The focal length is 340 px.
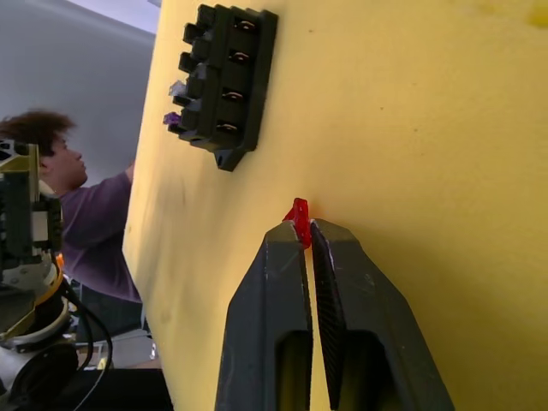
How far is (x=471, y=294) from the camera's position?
2.53 inches

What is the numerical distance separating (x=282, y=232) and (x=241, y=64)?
95 mm

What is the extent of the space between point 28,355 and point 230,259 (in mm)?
294

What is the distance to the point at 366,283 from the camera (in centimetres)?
7.0

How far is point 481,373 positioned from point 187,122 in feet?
0.44

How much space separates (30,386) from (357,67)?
0.41m

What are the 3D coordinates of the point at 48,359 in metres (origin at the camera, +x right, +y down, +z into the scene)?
(-0.227, 0.156, 0.331)

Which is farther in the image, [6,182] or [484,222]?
[6,182]

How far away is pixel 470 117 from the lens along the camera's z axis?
6.9 cm

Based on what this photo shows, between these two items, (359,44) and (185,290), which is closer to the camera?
(359,44)

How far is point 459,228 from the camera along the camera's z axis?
0.07 m

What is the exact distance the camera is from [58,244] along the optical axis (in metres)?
0.21

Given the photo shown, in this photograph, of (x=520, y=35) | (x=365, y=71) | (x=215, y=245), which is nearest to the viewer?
(x=520, y=35)

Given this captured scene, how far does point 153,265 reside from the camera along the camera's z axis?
0.31 m

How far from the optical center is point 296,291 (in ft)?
0.21

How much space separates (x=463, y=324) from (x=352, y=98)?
66mm

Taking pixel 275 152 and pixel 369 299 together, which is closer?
pixel 369 299

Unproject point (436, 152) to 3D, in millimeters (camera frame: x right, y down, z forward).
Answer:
(36, -11, 74)

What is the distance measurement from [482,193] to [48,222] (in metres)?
0.23

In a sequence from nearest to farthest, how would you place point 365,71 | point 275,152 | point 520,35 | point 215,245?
point 520,35 < point 365,71 < point 275,152 < point 215,245

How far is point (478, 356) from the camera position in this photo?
0.06 m

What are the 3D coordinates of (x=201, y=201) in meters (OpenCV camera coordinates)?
(-0.047, -0.001, 0.214)

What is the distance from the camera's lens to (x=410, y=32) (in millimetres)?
84
